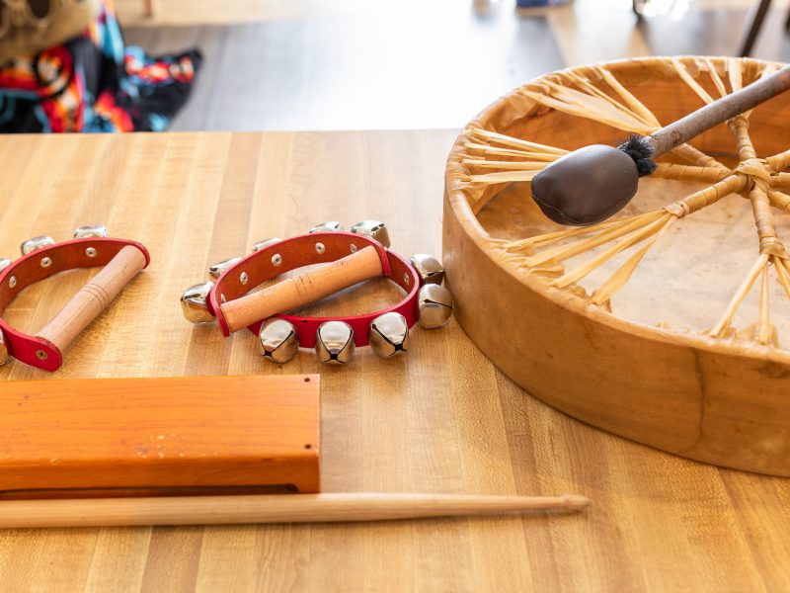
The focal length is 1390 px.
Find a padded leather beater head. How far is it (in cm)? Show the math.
Pixel: (586, 185)
Edges: (535, 201), (636, 169)
Size in the image = sqrt((636 - 535)**2 + (201 - 169)**2) = 106 px
True size ~ 5.9 cm
Depth = focal length * true size / size in the image = 1390 * 5.9 / 106 = 77.4 cm
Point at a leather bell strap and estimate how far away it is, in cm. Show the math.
Pixel: (311, 256)
Edges: (214, 284), (418, 280)
Size in the image = sqrt((418 - 214)**2 + (284 - 280)**2) = 204 px
True size ~ 12.9 cm
Depth = focal length * true size / size in the image = 1390 * 12.9 / 204 = 87.9 cm
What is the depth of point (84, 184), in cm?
99.5
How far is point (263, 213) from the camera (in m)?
0.962
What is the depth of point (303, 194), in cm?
98.5
